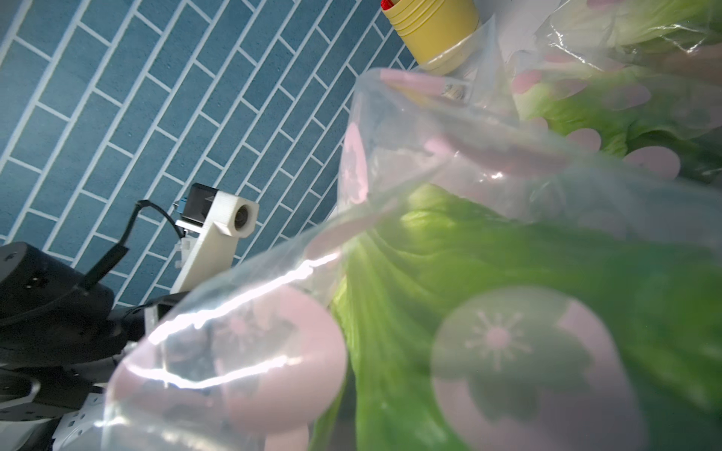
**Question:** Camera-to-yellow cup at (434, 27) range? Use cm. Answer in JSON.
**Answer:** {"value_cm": 39}

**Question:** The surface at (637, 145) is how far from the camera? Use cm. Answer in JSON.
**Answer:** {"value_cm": 14}

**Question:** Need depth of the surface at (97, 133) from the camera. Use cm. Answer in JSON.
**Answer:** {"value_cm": 42}

